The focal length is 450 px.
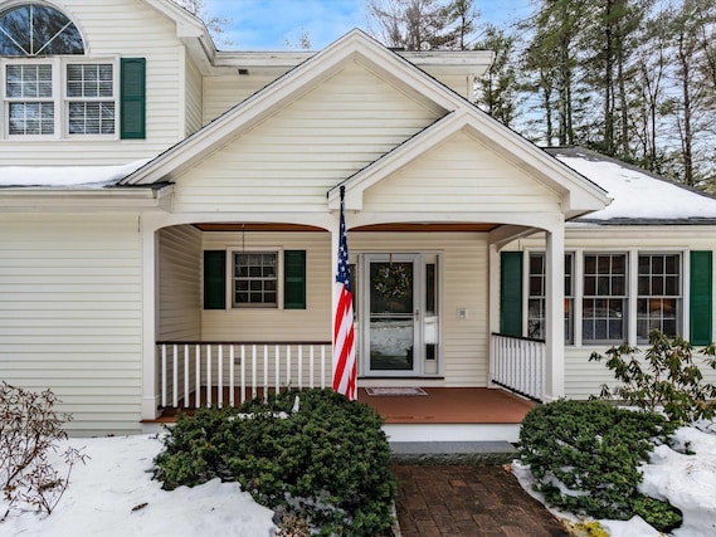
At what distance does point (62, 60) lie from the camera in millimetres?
6610

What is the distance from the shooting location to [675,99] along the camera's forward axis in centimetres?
1623

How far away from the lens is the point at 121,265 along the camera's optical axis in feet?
19.4

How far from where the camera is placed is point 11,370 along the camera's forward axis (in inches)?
233

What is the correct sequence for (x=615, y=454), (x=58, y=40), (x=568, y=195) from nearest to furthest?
1. (x=615, y=454)
2. (x=568, y=195)
3. (x=58, y=40)

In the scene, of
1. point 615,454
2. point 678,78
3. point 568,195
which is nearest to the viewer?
point 615,454

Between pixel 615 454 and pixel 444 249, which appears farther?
pixel 444 249

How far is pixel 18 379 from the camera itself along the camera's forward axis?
592cm

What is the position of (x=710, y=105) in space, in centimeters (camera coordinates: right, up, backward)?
(1196, 555, -1525)

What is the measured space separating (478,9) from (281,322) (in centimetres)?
1553

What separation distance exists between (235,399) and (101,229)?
2891mm

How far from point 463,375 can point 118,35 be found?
7.44 m

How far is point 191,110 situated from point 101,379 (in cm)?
412

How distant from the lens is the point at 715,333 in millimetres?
7243

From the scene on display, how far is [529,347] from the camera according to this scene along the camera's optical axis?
6241mm

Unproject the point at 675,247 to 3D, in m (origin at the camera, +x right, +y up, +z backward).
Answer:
(5.10, 0.34, -7.23)

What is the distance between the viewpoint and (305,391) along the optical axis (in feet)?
16.7

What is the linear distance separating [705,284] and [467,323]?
3.78m

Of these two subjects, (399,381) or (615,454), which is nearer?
(615,454)

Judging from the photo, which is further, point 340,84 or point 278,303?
point 278,303

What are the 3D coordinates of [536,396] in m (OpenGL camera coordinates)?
(2.38, -1.71, -6.01)

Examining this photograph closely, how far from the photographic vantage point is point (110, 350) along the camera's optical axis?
5.91 meters

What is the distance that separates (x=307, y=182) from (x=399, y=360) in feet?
11.6
